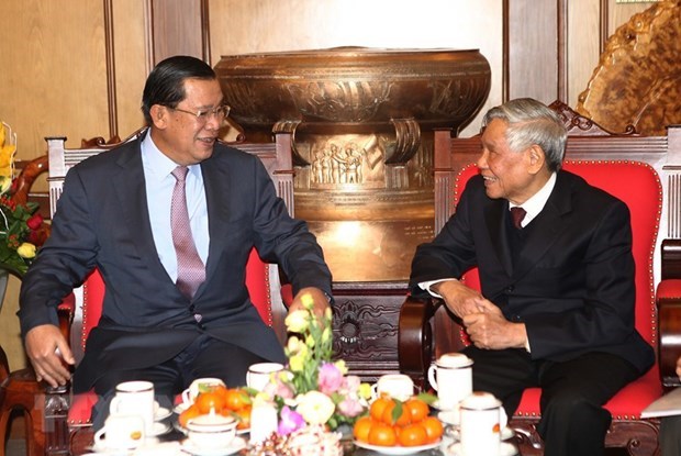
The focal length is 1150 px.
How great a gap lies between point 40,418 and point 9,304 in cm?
197

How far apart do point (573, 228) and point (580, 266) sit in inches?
4.2

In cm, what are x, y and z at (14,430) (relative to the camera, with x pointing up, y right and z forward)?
(-79, -128, 452)

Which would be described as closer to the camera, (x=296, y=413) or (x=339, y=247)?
(x=296, y=413)

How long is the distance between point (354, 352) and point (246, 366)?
29.7 inches

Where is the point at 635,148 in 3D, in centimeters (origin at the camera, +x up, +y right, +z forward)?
(23, 86, 337)

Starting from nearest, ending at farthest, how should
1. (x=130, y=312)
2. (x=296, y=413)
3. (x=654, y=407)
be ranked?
(x=296, y=413)
(x=654, y=407)
(x=130, y=312)

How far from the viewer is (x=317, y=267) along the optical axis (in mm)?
3021

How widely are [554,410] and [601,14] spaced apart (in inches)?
96.6

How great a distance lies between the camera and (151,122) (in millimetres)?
3152

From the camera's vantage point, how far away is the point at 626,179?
10.9ft

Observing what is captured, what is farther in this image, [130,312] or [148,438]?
[130,312]

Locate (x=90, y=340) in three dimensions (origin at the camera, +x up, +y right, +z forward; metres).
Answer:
(-0.30, -0.67, 3.09)

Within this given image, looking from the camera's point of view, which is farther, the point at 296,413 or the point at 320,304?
the point at 320,304

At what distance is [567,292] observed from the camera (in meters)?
3.09

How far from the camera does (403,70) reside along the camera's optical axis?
13.3 ft

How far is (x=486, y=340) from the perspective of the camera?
3.00 metres

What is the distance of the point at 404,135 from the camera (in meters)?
4.09

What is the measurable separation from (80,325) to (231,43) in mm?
1979

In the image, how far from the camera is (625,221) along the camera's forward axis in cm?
308

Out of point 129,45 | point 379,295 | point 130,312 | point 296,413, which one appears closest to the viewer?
point 296,413

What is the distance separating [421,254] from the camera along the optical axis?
3.27 meters

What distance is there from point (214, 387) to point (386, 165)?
1997mm
